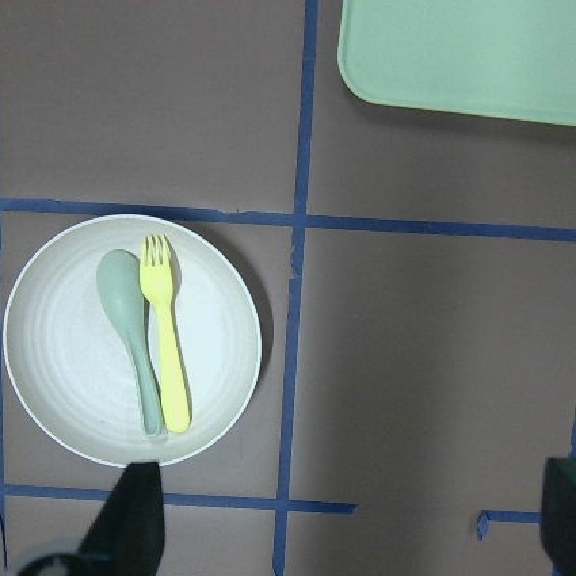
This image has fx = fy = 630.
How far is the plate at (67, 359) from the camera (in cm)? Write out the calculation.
Real span ≈ 19.7 cm
Edge pixels: (4, 343), (259, 335)
Span in pixels = √((259 − 4)² + (343 − 335)²) = 255 px
Depth = focal length × real span ÷ span in pixels = 630 × 19.7 ÷ 255 = 48.7 cm
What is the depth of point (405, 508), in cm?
53.5
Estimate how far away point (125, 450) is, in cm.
51.8
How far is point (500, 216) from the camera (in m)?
0.490
